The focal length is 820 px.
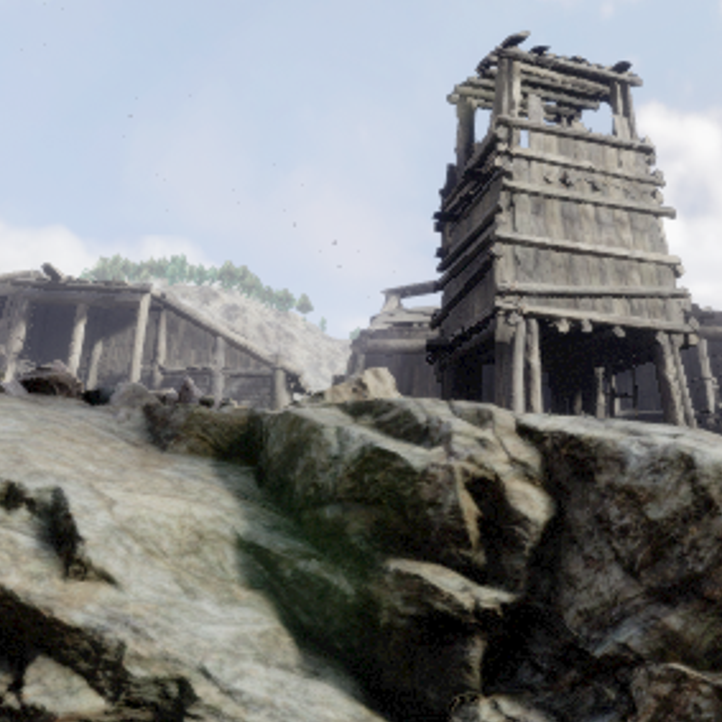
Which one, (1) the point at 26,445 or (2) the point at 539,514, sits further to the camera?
(1) the point at 26,445

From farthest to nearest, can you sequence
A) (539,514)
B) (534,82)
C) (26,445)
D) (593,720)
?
(534,82), (26,445), (539,514), (593,720)

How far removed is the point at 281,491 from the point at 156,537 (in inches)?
41.5

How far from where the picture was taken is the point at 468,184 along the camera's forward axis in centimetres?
1586

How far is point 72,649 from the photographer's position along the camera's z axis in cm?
459

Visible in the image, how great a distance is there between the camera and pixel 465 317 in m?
15.7

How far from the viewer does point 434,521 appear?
5.21 m

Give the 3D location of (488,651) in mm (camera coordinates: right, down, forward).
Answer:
(730, 1564, 4901)

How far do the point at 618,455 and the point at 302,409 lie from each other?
237cm

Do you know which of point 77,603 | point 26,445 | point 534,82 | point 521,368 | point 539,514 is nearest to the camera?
point 77,603

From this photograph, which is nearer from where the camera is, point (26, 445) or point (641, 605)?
point (641, 605)

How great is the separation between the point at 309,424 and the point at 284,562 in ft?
3.19

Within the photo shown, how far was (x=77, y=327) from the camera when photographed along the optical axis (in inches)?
1237

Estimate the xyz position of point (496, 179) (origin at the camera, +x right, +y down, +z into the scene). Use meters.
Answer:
(2.54, -3.39, 14.73)

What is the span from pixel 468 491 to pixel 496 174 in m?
10.5

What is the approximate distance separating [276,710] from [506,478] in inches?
71.0

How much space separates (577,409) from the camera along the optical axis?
17.5 meters

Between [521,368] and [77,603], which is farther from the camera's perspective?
[521,368]

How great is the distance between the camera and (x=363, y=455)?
18.0 ft

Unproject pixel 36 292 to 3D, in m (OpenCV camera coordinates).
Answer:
(-12.20, -2.81, 31.81)

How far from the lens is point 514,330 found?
542 inches

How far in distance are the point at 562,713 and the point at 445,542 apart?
1.08 meters

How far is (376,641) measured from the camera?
16.7 feet
